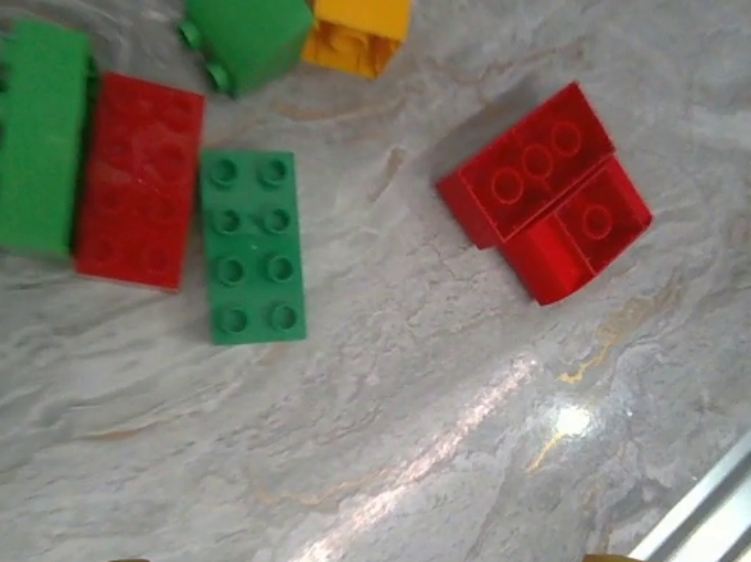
Q: Suppose the green brick at [255, 245] is centered in the frame; which way should the camera turn to center the red brick at [139, 182] instead, right or left?
A: left
Q: Pushing the green brick at [255, 245] from its right side in the image, would it travel toward the edge or the middle of the photo?
A: the edge
